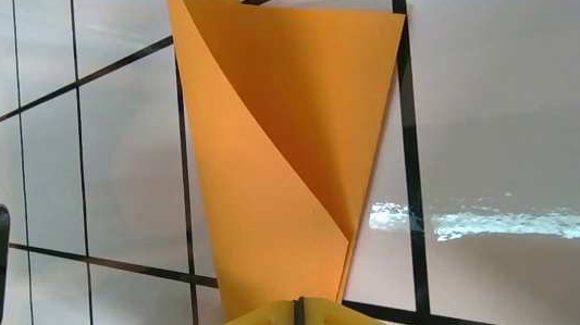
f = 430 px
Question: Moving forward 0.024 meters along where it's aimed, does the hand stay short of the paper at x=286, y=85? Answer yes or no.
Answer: yes

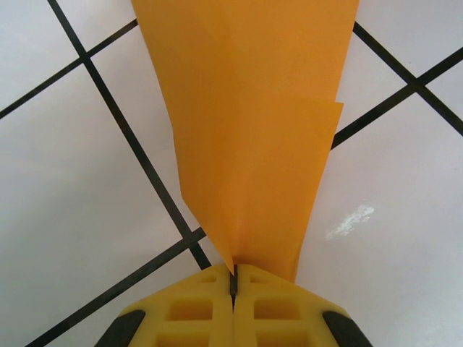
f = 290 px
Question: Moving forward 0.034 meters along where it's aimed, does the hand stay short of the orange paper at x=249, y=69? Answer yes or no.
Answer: yes

